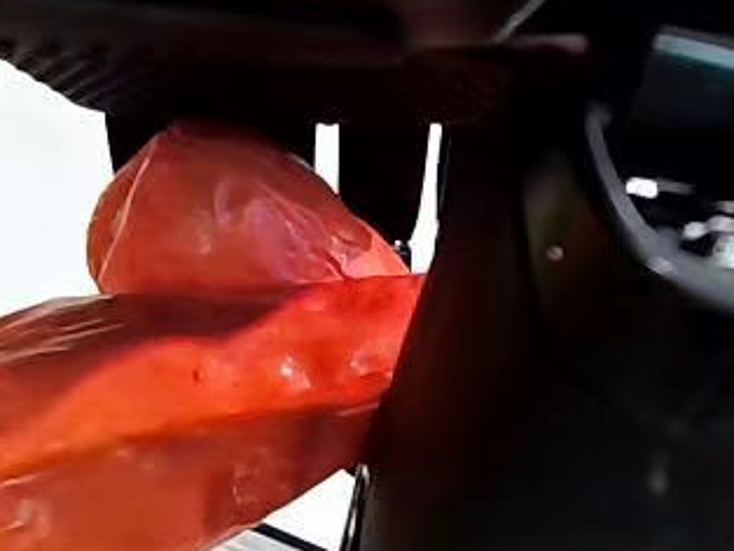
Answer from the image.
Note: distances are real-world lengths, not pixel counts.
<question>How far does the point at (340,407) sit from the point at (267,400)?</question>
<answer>0.009 m</answer>
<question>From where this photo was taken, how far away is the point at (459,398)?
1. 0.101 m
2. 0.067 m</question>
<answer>2. 0.067 m</answer>
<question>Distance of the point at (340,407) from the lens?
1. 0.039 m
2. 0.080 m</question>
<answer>2. 0.080 m</answer>
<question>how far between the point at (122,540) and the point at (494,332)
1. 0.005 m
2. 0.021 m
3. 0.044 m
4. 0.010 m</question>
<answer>3. 0.044 m</answer>
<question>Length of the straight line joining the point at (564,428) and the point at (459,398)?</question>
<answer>0.010 m</answer>
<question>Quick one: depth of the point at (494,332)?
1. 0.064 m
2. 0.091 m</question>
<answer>1. 0.064 m</answer>
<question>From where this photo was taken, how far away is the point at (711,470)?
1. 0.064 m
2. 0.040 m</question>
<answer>1. 0.064 m</answer>
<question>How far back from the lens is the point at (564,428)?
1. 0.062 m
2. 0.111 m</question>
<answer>1. 0.062 m</answer>
